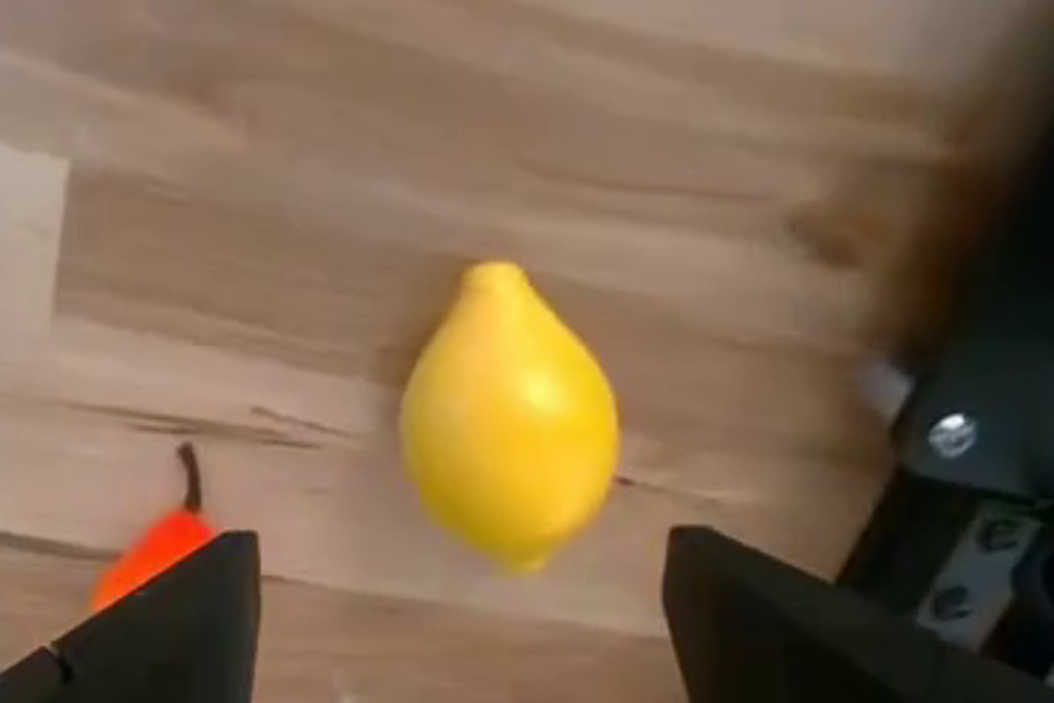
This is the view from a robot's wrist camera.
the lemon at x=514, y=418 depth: 17.1 centimeters.
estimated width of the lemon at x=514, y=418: 4.4 centimeters.
